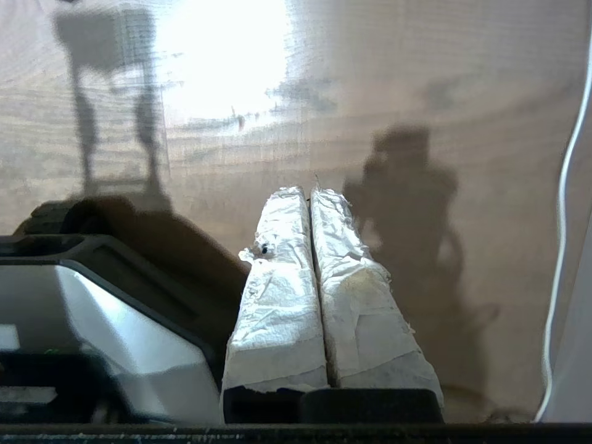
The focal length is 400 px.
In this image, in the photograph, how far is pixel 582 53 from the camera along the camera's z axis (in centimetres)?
51.9

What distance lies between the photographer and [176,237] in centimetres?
60.9

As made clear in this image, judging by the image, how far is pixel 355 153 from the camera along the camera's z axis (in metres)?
0.56

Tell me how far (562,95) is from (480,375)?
0.45 metres

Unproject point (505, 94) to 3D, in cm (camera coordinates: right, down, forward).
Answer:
(27.5, -16.7, 53.6)

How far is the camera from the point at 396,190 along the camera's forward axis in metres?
0.58

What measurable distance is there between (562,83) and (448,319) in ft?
1.21

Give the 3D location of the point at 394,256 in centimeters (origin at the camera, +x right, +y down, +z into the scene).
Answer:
(14.8, 5.2, 61.1)

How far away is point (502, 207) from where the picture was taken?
58.1 centimetres

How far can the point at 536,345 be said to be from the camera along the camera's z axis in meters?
0.65

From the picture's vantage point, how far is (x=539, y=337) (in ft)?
2.12

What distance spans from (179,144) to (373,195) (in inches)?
11.39

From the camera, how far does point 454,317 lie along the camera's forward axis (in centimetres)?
64.2

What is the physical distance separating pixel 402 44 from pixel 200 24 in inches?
10.40

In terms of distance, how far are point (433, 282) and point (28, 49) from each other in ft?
2.21

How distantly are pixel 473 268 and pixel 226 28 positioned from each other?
0.49 m

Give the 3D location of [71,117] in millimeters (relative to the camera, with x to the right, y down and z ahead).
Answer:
(-323, -150, 550)

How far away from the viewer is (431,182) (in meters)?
0.57
